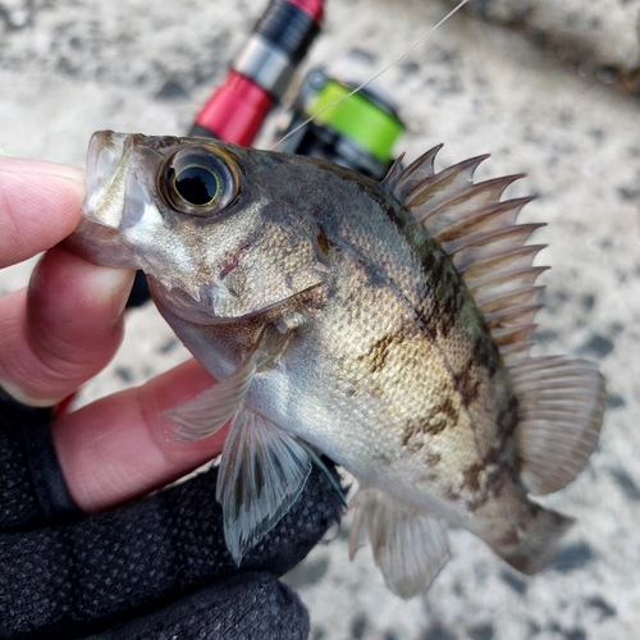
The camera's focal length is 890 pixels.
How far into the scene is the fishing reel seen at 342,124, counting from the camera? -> 0.372 m
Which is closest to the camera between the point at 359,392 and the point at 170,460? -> The point at 359,392
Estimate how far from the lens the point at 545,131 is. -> 0.470 m
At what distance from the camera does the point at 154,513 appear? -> 0.305 m
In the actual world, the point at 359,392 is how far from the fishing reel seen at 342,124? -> 0.140 m
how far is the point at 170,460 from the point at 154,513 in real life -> 0.025 m
